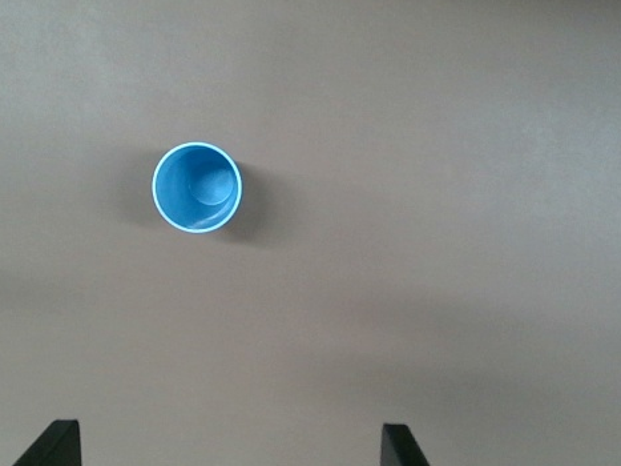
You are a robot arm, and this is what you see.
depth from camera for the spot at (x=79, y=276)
I'd estimate 55.3 cm.
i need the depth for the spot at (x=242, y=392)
Maybe 58.5 cm.
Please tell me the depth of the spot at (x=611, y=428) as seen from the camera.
Its depth is about 62.3 cm.
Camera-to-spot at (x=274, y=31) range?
53.3 cm from the camera.
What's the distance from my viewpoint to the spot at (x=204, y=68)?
The depth is 53.3 cm.
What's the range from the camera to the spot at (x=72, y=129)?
53.1 cm, roughly.
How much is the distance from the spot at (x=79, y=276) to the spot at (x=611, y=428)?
Somewhere around 64.0 cm.
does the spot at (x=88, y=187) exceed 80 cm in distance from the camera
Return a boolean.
false
